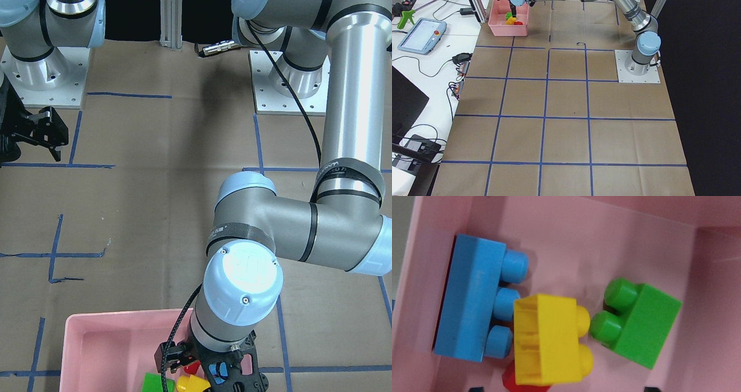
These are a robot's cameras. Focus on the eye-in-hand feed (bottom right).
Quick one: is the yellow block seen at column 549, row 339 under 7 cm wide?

yep

